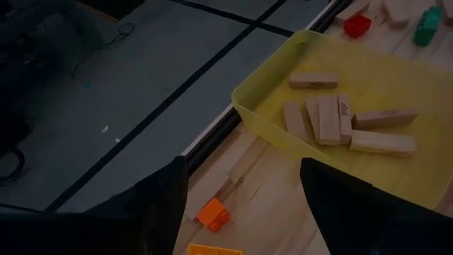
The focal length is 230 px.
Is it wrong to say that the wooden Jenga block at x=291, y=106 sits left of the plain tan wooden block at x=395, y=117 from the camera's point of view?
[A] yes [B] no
B
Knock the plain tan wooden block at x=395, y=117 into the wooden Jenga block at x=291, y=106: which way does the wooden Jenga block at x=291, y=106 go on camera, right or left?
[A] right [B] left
B
